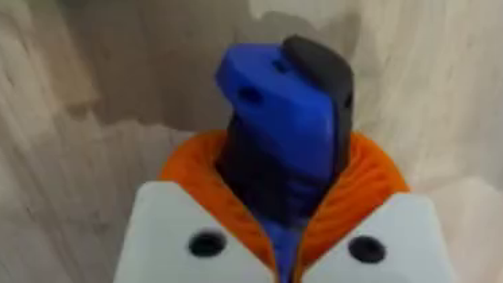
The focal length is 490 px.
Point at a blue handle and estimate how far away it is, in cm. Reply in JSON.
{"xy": [285, 127], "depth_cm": 16.1}
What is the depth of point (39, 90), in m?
0.178
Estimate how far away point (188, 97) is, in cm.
20.0
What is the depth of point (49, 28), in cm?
16.5
